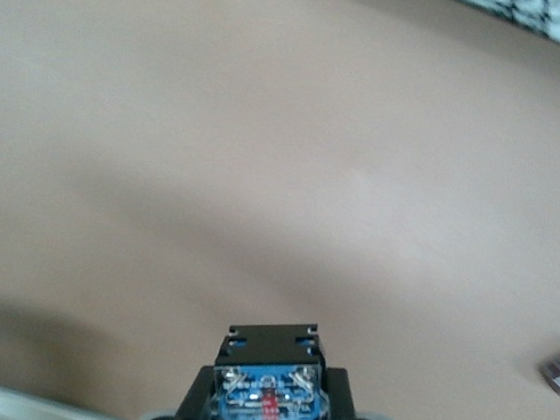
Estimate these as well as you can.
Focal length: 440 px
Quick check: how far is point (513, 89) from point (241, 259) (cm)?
Straight line: 33.1 cm.
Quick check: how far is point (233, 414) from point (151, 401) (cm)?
Straight line: 40.8 cm.
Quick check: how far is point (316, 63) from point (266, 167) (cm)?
Straight line: 12.2 cm.
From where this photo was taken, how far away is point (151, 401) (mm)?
About 491 mm.
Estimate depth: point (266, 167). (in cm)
Roughly 47.8 cm.
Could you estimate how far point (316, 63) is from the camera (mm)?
Its depth is about 473 mm.
